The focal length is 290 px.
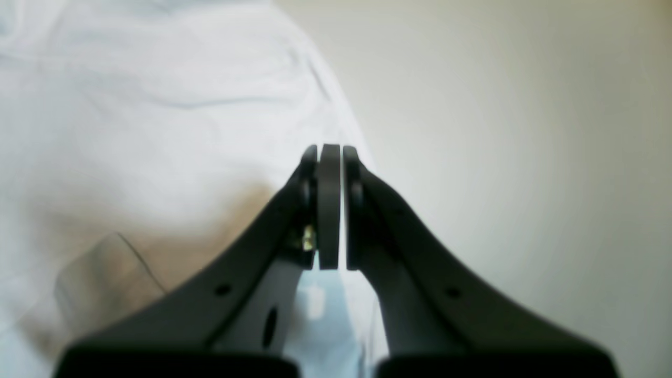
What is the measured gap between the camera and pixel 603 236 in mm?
255

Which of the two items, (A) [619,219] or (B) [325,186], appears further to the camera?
(A) [619,219]

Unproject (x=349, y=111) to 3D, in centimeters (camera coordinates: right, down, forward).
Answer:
(0.9, -5.7, 21.1)

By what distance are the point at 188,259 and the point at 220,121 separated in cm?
8.8

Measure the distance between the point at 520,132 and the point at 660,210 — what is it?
0.589 ft

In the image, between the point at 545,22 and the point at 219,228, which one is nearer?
the point at 219,228

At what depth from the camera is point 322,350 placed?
17.9cm

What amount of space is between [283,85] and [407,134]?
0.10 m

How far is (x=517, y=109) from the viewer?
10.02 inches

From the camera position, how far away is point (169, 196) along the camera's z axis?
0.17m

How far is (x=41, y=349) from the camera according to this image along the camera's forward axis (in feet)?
0.47

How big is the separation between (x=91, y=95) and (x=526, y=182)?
1.046ft

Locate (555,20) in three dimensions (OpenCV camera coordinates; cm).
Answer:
(22.2, -17.2, 29.0)

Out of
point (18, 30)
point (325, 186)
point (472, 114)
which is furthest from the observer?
point (472, 114)

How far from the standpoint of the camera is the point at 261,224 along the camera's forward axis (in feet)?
0.26

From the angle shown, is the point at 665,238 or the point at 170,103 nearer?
the point at 170,103

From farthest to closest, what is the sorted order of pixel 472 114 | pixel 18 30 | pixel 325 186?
1. pixel 472 114
2. pixel 18 30
3. pixel 325 186

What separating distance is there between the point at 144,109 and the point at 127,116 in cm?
1.0

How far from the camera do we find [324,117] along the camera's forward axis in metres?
0.20

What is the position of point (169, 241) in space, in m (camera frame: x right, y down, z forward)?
(-0.098, 0.030, 0.167)

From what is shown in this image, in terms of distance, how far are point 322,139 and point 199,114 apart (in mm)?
81

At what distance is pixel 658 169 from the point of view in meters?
0.29

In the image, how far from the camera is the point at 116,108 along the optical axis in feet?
0.56
